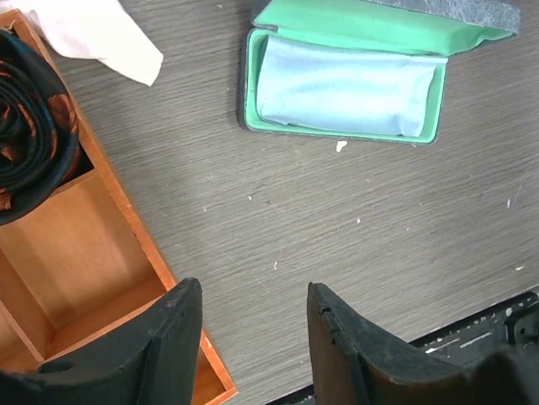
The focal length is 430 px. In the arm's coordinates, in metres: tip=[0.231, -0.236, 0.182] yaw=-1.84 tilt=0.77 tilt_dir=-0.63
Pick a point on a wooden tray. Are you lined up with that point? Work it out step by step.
Wooden tray: at (4, 294)
Going straight down, the gripper lands at: (180, 226)
Offset right in the picture: about -0.108 m
Offset up in the picture: about -0.031 m
Picture right, in the arm's axes = (cos(yaw), sin(yaw)) = (cos(-1.84), sin(-1.84)) = (-0.266, -0.964)
Picture up, in the arm's axes = (-sin(yaw), cos(yaw)) = (0.964, -0.266)
Move = offset right * picture right + offset up * picture up = -0.108 * (-0.266, -0.964) + (-0.031) * (0.964, -0.266) = (-0.001, 0.112) m
New position = tip + move = (0.231, -0.236) + (-0.001, 0.112) = (0.230, -0.124) m
Length of the move = sqrt((-0.001)^2 + 0.112^2) = 0.112 m
Lined up (within 0.02 m)? 0.112 >= 0.02, so no
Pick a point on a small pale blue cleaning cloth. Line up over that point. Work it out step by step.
Small pale blue cleaning cloth: at (330, 88)
Going straight down, the gripper lands at: (180, 226)
Offset right in the picture: about 0.111 m
Offset up in the picture: about 0.100 m
Picture right, in the arm's axes = (cos(yaw), sin(yaw)) = (cos(-1.84), sin(-1.84)) = (-0.266, -0.964)
Picture up, in the arm's axes = (-sin(yaw), cos(yaw)) = (0.964, -0.266)
Move = offset right * picture right + offset up * picture up = 0.111 * (-0.266, -0.964) + 0.100 * (0.964, -0.266) = (0.067, -0.134) m
New position = tip + move = (0.231, -0.236) + (0.067, -0.134) = (0.298, -0.370) m
Length of the move = sqrt(0.067^2 + (-0.134)^2) = 0.150 m
Already lined up (within 0.02 m)? 0.150 >= 0.02, so no
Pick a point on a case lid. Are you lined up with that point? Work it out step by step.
Case lid: at (425, 26)
Going straight down, the gripper lands at: (180, 226)
Offset right in the picture: about 0.151 m
Offset up in the picture: about 0.132 m
Picture right, in the arm's axes = (cos(yaw), sin(yaw)) = (cos(-1.84), sin(-1.84)) = (-0.266, -0.964)
Picture up, in the arm's axes = (-sin(yaw), cos(yaw)) = (0.964, -0.266)
Move = offset right * picture right + offset up * picture up = 0.151 * (-0.266, -0.964) + 0.132 * (0.964, -0.266) = (0.087, -0.181) m
New position = tip + move = (0.231, -0.236) + (0.087, -0.181) = (0.318, -0.417) m
Length of the move = sqrt(0.087^2 + (-0.181)^2) = 0.201 m
Lined up (within 0.02 m)? 0.201 >= 0.02, so no
